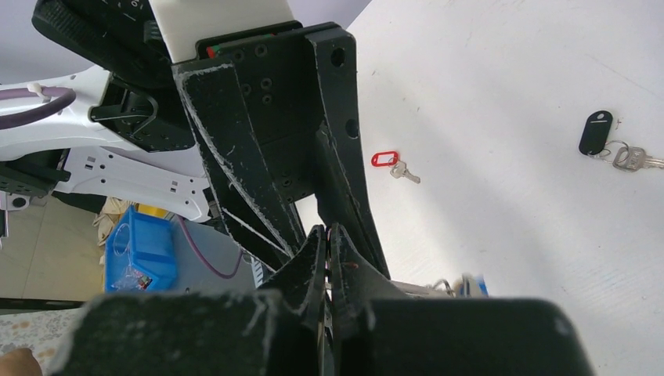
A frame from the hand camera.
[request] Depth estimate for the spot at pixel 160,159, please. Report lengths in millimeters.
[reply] I'd estimate 503 mm.
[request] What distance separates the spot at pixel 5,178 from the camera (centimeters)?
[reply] Somewhere near 35.4 cm.
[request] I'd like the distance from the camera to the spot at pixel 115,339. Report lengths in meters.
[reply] The camera is 0.031 m from the spot at pixel 115,339.
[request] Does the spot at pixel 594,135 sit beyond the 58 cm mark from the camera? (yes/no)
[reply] no
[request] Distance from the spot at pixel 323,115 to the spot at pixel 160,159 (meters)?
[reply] Roughly 0.429 m.
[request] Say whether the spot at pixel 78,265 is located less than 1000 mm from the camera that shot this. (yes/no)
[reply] no
